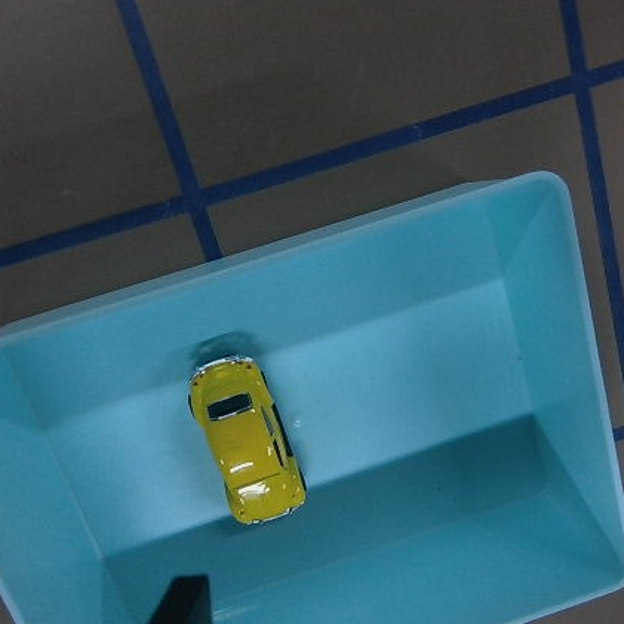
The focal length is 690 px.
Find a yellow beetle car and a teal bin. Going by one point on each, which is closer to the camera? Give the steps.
Yellow beetle car: at (245, 443), depth: about 40.1 cm
Teal bin: at (584, 354), depth: about 35.4 cm
Depths: 35.4 < 40.1
Closer to the camera: teal bin
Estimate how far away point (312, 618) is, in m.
0.430
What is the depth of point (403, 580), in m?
0.438
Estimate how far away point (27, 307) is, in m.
0.403
